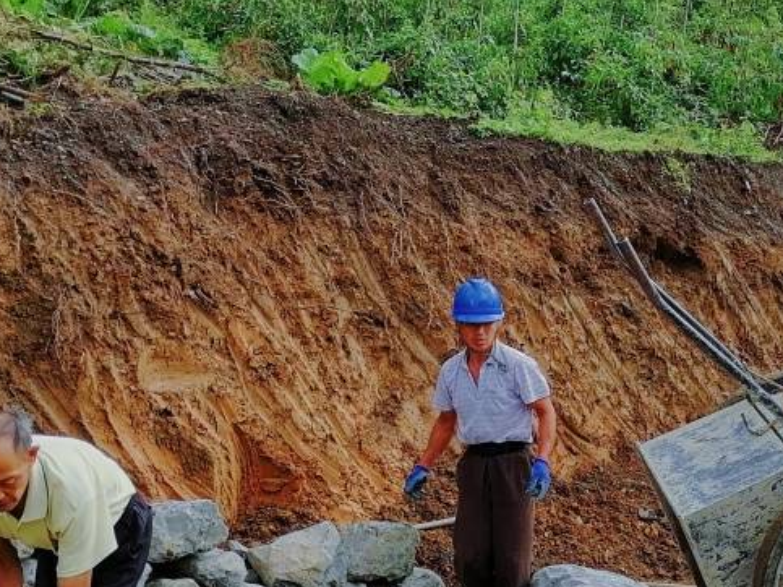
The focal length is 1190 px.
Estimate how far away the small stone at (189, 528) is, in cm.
504.3
